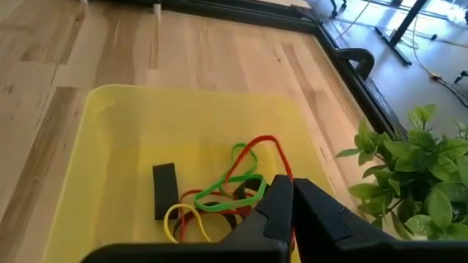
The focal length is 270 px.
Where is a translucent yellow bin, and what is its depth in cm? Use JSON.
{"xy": [150, 126], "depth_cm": 26.1}
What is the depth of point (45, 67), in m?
0.302
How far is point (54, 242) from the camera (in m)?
0.146
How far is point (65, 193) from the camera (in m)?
0.160
